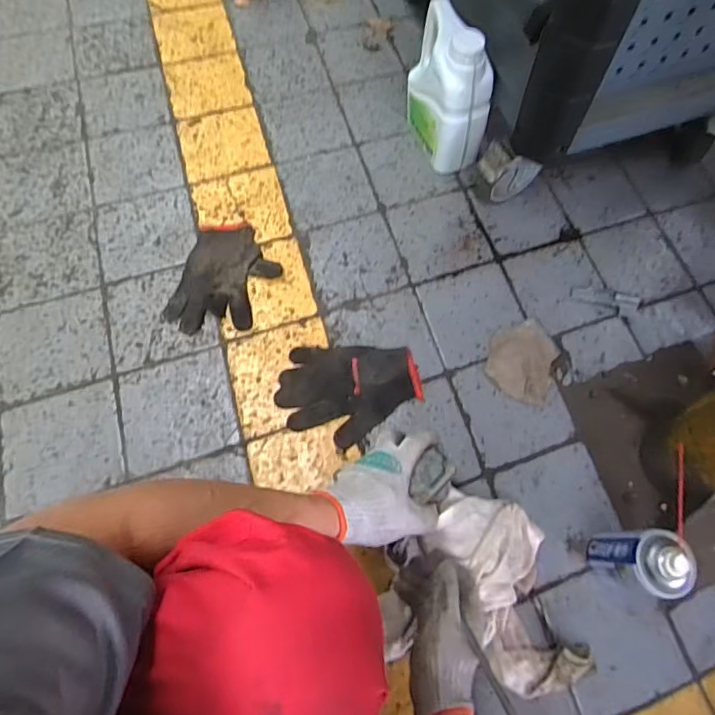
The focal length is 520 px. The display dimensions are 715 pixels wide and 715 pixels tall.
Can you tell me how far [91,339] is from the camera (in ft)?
2.654

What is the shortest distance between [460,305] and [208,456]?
1.417ft

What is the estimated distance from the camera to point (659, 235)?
85.3 centimetres

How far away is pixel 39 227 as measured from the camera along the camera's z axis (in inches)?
34.40

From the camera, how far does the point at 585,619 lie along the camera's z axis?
668 millimetres

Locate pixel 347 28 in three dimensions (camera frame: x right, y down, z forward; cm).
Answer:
(-2.1, -70.2, 102.6)

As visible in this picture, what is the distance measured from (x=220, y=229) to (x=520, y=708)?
2.564 feet

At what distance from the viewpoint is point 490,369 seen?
0.766 metres

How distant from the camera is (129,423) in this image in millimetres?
769

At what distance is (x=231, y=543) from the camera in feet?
1.156

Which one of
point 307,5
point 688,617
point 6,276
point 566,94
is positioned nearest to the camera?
point 566,94

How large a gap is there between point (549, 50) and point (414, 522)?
57.1 centimetres

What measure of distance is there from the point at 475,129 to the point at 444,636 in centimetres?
71.2

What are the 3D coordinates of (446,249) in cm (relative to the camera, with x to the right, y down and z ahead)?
(15.2, -18.4, 84.4)

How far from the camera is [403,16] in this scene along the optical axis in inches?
40.57

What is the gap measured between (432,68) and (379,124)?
0.197 m

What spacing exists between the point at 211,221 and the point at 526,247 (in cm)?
53.6

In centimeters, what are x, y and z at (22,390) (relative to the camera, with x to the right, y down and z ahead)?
(-46.4, 4.0, 78.6)

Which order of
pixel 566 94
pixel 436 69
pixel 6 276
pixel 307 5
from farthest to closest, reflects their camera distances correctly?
1. pixel 307 5
2. pixel 6 276
3. pixel 436 69
4. pixel 566 94

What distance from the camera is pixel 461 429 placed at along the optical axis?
0.753 meters

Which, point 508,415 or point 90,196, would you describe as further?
point 90,196

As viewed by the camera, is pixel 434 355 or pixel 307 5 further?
pixel 307 5
